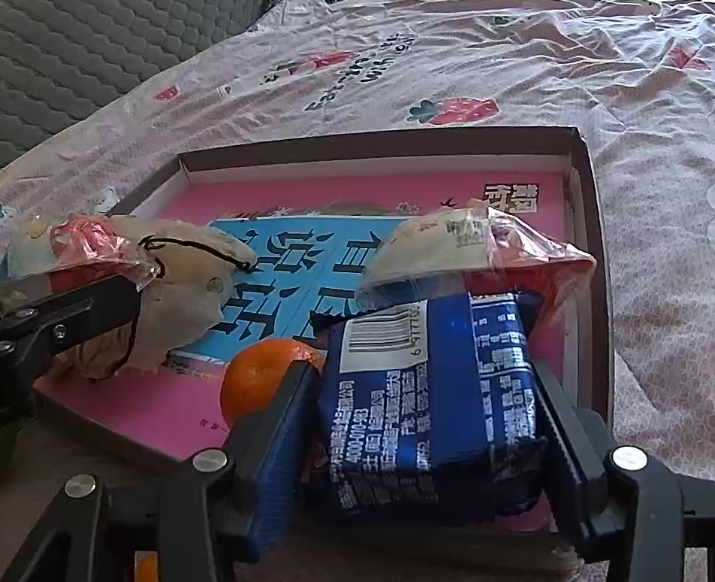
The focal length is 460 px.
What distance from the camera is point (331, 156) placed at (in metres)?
0.30

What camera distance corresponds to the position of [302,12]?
87.5 cm

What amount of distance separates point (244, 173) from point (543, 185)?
0.702 ft

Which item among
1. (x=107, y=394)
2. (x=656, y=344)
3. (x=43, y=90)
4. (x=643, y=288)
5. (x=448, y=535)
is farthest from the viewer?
(x=43, y=90)

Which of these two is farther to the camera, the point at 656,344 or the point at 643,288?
the point at 643,288

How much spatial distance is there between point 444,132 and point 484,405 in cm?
21.4

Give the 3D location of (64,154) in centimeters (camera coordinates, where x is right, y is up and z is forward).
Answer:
(-40.8, 17.2, 52.0)

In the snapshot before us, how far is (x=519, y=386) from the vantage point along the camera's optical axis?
89 millimetres

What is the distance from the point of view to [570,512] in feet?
0.22

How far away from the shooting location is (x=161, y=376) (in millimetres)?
196

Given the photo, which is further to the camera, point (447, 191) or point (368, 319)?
point (447, 191)

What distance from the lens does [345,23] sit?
710 millimetres

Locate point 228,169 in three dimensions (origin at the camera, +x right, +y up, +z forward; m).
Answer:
(-0.101, 0.091, 0.338)

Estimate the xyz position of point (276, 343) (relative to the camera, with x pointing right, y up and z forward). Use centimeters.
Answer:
(-2.6, -1.7, 14.7)

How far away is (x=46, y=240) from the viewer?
0.479 ft

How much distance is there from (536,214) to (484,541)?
174mm

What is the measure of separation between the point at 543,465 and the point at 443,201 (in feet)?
0.62

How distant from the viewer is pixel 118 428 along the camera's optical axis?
0.584ft

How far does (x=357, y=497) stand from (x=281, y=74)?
0.56 m

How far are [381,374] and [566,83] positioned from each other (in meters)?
0.38

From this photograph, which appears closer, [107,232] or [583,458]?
[583,458]

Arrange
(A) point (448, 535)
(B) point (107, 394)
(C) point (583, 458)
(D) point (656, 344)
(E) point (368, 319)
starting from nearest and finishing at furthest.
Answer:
(C) point (583, 458) → (A) point (448, 535) → (E) point (368, 319) → (D) point (656, 344) → (B) point (107, 394)

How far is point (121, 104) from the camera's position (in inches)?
25.34
